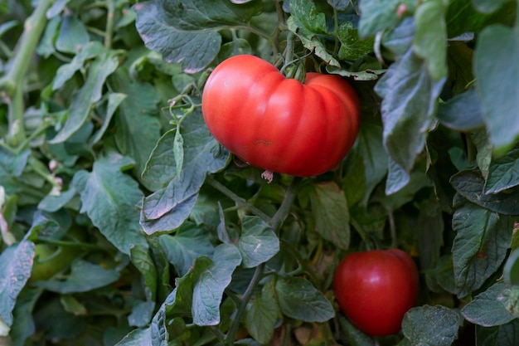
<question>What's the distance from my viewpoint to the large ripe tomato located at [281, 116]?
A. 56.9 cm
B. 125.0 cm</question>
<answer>A</answer>
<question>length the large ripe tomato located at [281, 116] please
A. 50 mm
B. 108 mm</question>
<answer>B</answer>
